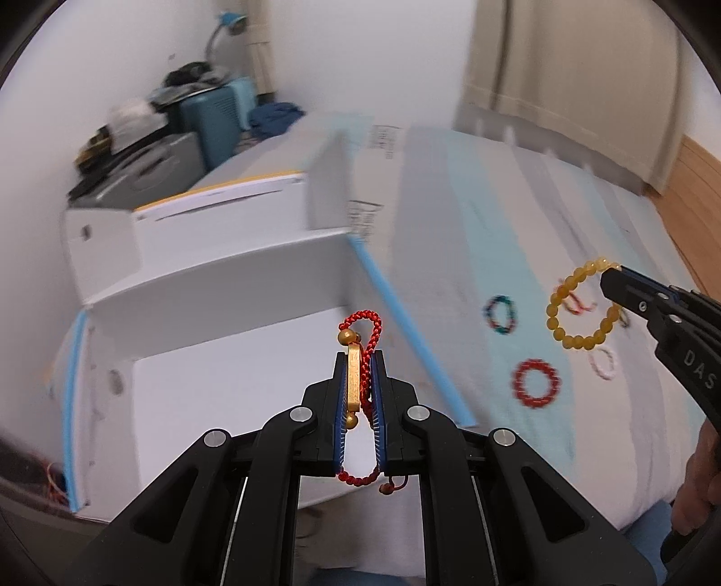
Q1. What's the distance to the open white cardboard box @ (216, 325) from the camera position?
A. 25 inches B. 12 inches
A1. B.

Q2. For the log: distance between the spot at (571, 138) and the spot at (173, 310)?
A. 56 inches B. 14 inches C. 7 inches D. 28 inches
A2. A.

Q3. Which one is more in the foreground, the spot at (223, 373) or the gold bar @ (356, 374)?
A. the spot at (223, 373) B. the gold bar @ (356, 374)
A3. B.

Q4. delta depth the spot at (367, 167) vs the spot at (173, 310)?
A. 19 inches B. 11 inches C. 33 inches
A4. A.

Q5. Please verify whether the lens is less than 20 inches from the spot at (571, 141).
A. Yes B. No
A5. B.

Q6. How far is the spot at (437, 301) from me, looking through this camera?
A. 4 inches B. 8 inches C. 16 inches D. 2 inches
A6. C.

